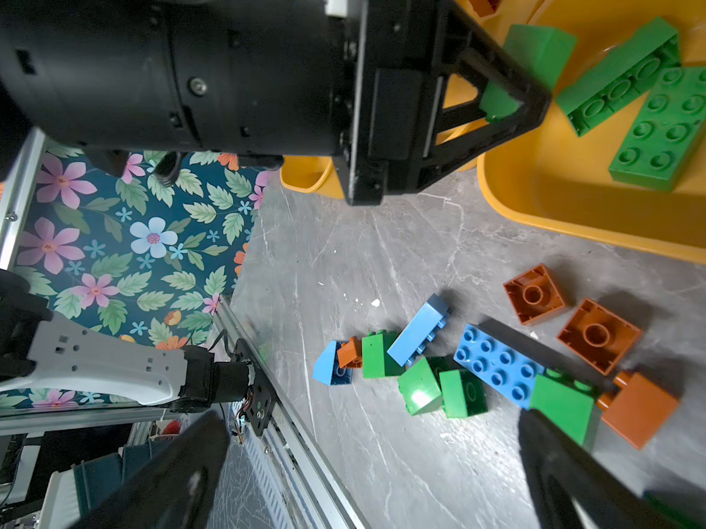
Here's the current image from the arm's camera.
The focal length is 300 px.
Find the distance between the spot at <427, 389> and the spot at <557, 186>.
a. 26.8 cm
b. 18.4 cm

b

How far is the spot at <677, 484> from me, looking through this camera?
a. 8.9 cm
b. 15.5 cm
c. 5.2 cm
d. 26.8 cm

b

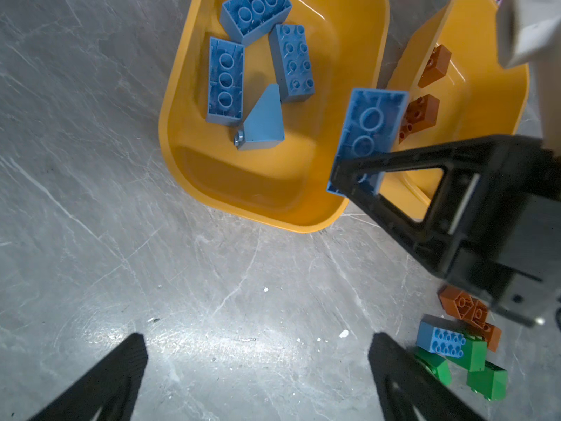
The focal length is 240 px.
Find the distance between the spot at <376, 118> and the spot at <227, 267>.
a. 9.2 cm
b. 17.6 cm

b

How far is the spot at <3, 82> from me, looking through this camera?
a. 9.6 cm
b. 5.7 cm
c. 16.2 cm

c

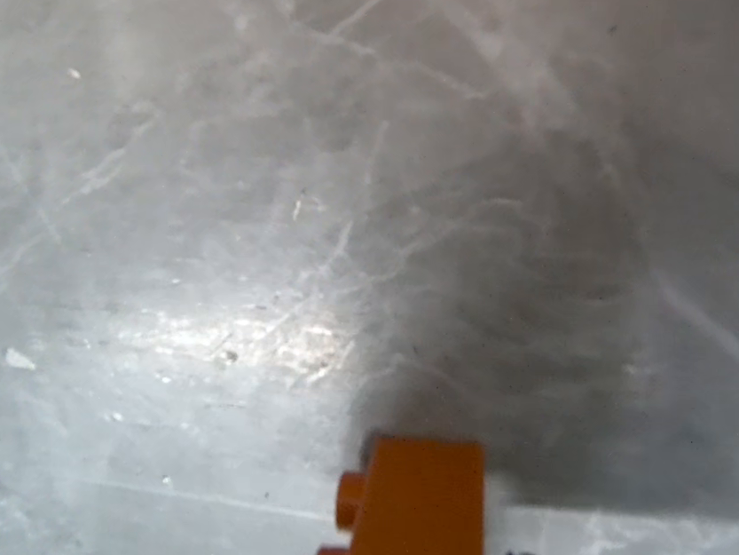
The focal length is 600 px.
Find the distance between the spot at <327, 522> and the spot at <519, 327>.
a. 1.4 cm
b. 2.7 cm
c. 10.5 cm
d. 5.3 cm

d

How far is the spot at <690, 336> from me, looking through this camera?
a. 5.0 cm
b. 9.2 cm

b

